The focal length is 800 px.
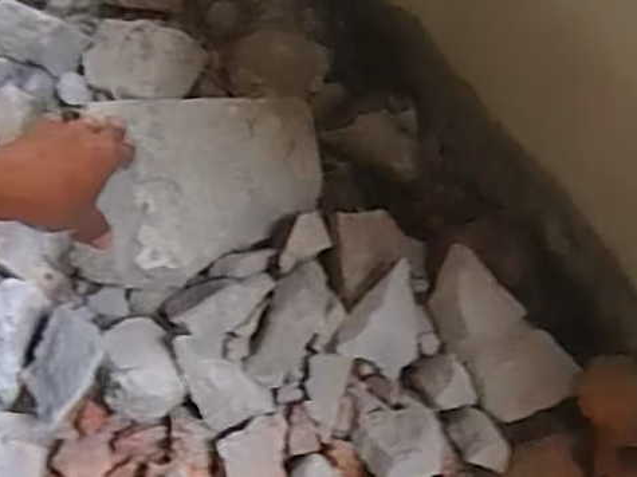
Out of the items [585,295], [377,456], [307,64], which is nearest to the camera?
[377,456]

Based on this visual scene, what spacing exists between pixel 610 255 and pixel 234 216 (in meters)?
0.326

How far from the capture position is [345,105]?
0.815 meters

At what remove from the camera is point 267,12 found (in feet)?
2.724

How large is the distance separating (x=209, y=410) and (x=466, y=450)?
0.214 meters

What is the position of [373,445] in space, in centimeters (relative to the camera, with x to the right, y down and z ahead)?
(4.5, 17.1, 65.6)

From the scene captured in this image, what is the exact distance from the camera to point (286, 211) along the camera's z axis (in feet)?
2.297

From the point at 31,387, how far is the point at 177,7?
0.393m

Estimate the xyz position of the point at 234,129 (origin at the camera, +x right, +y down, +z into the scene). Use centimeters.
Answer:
(-7.4, -9.6, 69.7)

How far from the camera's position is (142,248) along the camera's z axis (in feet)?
2.138

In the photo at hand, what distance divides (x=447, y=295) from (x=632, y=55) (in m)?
0.252

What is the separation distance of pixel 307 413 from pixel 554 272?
0.266 m

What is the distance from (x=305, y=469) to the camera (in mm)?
648

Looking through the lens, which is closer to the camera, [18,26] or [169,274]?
[169,274]

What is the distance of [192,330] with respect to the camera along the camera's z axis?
666 mm

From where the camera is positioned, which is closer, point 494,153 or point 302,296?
point 302,296

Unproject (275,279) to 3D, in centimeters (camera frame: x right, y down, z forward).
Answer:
(-3.9, 3.7, 71.8)

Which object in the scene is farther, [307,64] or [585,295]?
[307,64]

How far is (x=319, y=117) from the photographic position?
821 millimetres

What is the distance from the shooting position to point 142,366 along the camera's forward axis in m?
0.655

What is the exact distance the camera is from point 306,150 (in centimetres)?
70.3

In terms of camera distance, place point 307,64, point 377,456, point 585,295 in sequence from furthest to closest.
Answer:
1. point 307,64
2. point 585,295
3. point 377,456

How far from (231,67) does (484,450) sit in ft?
1.452
